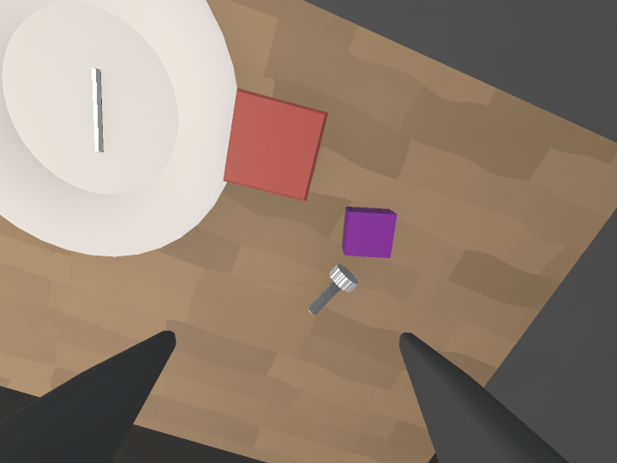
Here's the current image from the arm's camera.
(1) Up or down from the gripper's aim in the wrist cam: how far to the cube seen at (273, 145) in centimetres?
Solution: 7.4 up
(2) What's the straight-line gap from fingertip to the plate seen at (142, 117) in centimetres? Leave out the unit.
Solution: 15.0
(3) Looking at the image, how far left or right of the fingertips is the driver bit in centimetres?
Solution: 11.4 to the left
